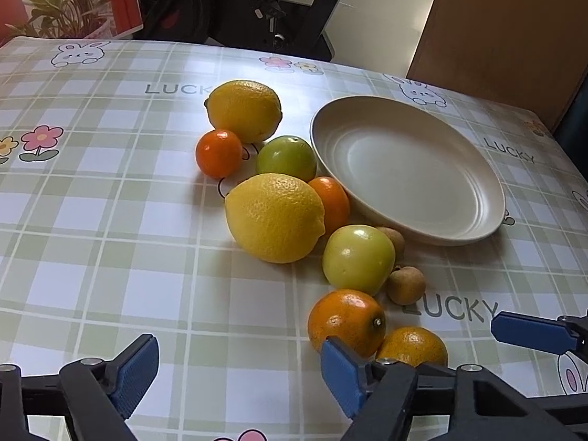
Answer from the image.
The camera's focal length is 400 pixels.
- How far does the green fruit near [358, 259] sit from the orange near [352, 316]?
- Roughly 42 mm
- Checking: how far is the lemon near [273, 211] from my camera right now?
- Roughly 215 mm
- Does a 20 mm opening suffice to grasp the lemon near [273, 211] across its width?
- No
